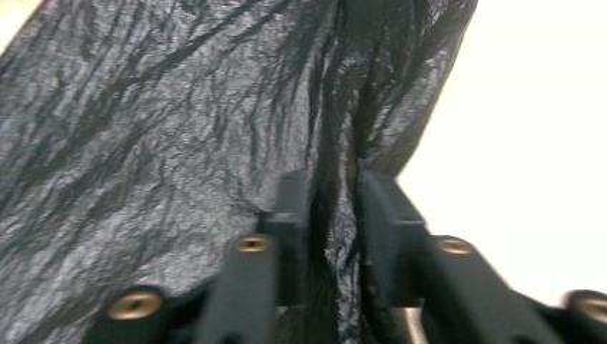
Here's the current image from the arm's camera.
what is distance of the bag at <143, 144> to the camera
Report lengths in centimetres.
I'd estimate 14.2 centimetres.
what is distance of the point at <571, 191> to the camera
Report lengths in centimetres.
I'd estimate 11.8 centimetres.
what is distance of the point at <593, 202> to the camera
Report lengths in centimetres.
I'd estimate 11.5 centimetres.
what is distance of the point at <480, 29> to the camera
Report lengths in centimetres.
I'd estimate 16.2 centimetres.
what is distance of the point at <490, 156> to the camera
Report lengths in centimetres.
I'd estimate 12.9 centimetres.
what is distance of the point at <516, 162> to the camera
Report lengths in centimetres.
I'd estimate 12.7 centimetres.
